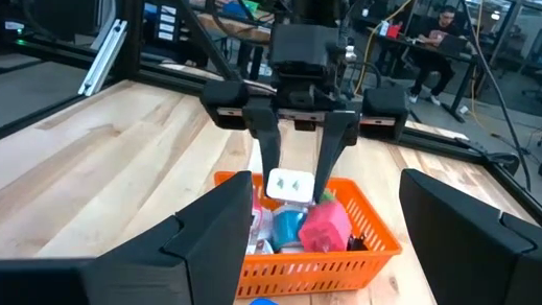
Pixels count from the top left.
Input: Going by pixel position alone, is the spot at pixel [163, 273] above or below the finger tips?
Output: below
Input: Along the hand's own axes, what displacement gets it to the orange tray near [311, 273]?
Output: 0.3 centimeters left, 15.3 centimeters down, 12.5 centimeters forward
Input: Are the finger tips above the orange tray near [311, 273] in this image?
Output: yes
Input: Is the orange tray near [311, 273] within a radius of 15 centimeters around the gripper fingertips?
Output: no
